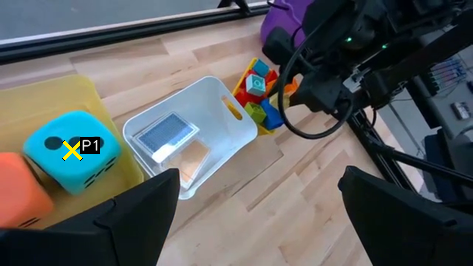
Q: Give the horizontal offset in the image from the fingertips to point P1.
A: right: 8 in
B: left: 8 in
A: B
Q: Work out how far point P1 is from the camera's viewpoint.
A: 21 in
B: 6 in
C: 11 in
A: C
